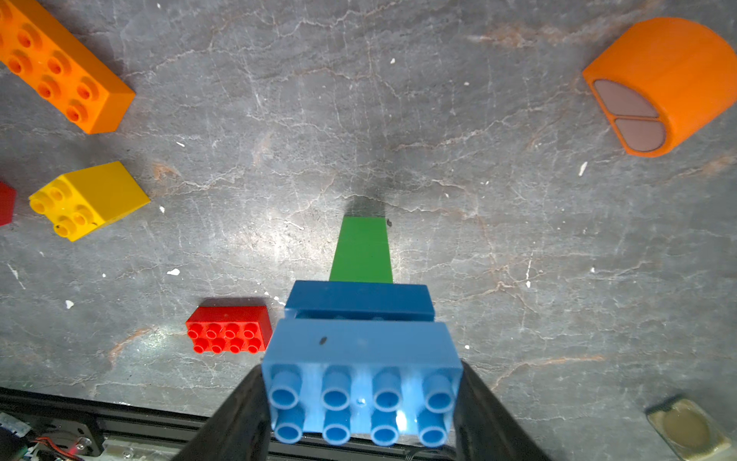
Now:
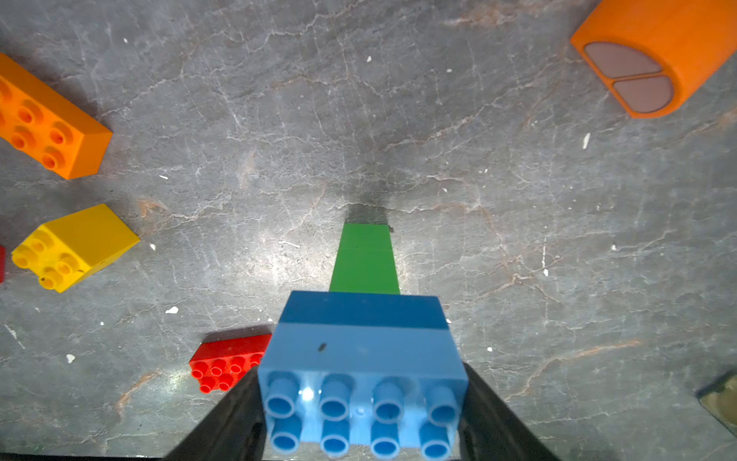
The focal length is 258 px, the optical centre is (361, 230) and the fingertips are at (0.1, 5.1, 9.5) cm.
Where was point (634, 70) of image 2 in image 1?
[634, 111]
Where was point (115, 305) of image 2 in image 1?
[119, 260]
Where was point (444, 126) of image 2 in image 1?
[454, 136]
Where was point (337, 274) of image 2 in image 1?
[337, 261]
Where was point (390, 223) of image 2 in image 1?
[391, 218]
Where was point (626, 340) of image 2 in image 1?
[591, 355]
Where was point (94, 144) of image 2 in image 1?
[117, 103]
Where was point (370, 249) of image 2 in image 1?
[371, 241]
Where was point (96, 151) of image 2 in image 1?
[118, 110]
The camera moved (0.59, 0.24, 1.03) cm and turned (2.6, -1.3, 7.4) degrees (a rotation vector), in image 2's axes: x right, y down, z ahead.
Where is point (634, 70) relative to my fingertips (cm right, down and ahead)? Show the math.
In image 1: (634, 111)
Lens distortion: small, but non-square pixels can throw off triangulation
Depth: about 13.1 cm
Right of the camera: about 13.9 cm
Down from the camera: about -7.6 cm
Offset = (right, down, depth) - fingertips = (13.9, -7.6, 13.1) - (0.1, 5.1, 9.5) = (13.8, -12.7, 3.6) cm
Between the fingers? no
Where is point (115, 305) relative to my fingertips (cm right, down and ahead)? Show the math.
In image 1: (119, 260)
Lens distortion: small
With the camera's turn undone = (119, 260) rotated by (-2.6, 1.3, -7.4) degrees = (134, 301)
Shift in x = 134 - 115 = 19 px
Pixels from centre = 134 - 361 = -227 px
Depth = (focal length * move right - pixels from centre * move ahead) / shift = (258 * 0.59 - (-227) * 1.03) / 19 = (152.22 - (-233.81)) / 19 = 386.03 / 19 = 20.3 cm
Right of the camera: about -19.4 cm
Down from the camera: about 5.6 cm
Offset = (right, down, depth) - fingertips = (-19.4, 5.6, 20.3) - (0.1, 5.1, 9.5) = (-19.5, 0.5, 10.8) cm
Between the fingers? no
